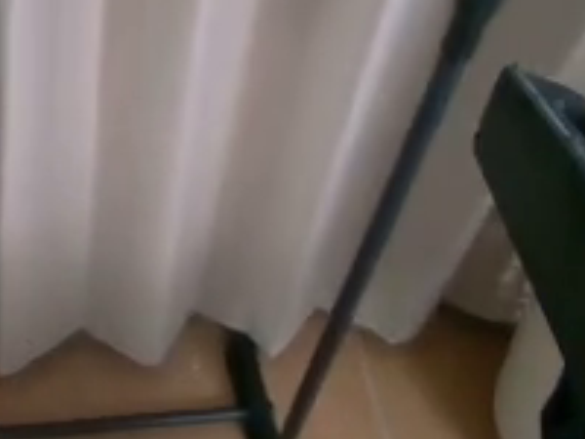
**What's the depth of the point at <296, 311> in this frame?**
The point at <296, 311> sits about 139 centimetres away.

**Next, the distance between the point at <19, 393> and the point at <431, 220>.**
Around 61 centimetres.

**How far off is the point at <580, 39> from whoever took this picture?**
Looks like 107 centimetres.

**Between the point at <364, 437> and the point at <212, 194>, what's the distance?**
Estimated: 45 centimetres.

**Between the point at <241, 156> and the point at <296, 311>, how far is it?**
roughly 29 centimetres

